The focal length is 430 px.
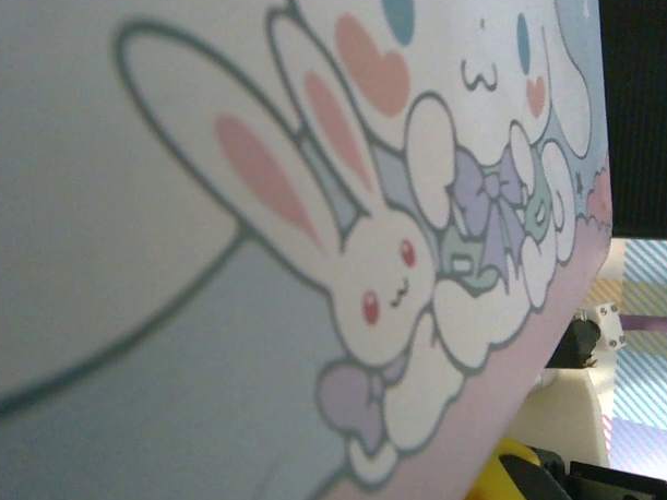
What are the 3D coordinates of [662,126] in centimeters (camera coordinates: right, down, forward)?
(26.1, -9.8, 33.9)

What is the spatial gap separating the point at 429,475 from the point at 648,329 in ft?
1.99

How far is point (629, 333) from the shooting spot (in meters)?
0.54

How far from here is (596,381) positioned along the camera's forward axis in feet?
1.84

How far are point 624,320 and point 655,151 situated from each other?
284 mm

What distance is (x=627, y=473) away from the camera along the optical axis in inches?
5.96

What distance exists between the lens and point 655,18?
0.33m

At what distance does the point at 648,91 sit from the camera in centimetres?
34.1

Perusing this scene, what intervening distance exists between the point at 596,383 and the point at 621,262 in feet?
0.53

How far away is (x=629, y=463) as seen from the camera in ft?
1.77

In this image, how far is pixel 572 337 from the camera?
17.7 cm

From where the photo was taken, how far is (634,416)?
536 mm

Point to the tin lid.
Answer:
(312,202)

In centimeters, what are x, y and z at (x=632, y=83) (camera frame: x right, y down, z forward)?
(24.3, -13.6, 34.7)
